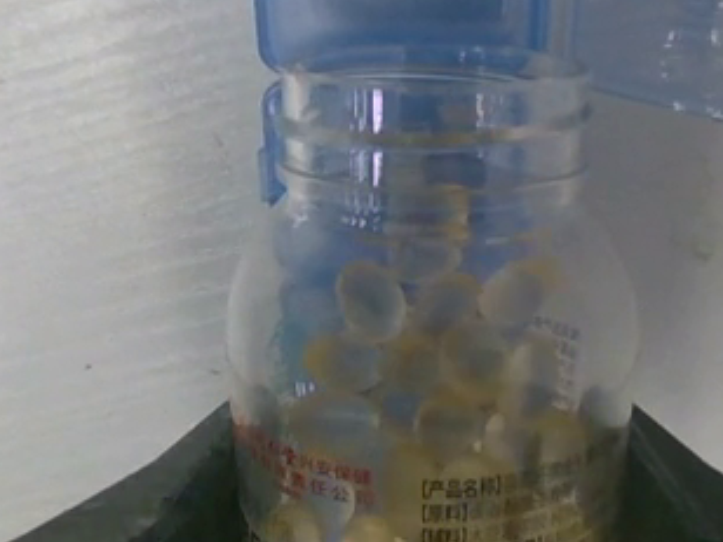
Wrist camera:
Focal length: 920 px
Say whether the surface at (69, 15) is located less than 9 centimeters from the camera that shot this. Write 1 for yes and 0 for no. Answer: 0
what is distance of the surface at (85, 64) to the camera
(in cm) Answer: 15.2 centimeters
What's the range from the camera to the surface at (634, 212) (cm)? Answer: 15.6 centimeters
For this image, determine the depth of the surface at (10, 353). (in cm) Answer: 17.9 centimeters
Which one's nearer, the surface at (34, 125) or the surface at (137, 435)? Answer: the surface at (34, 125)
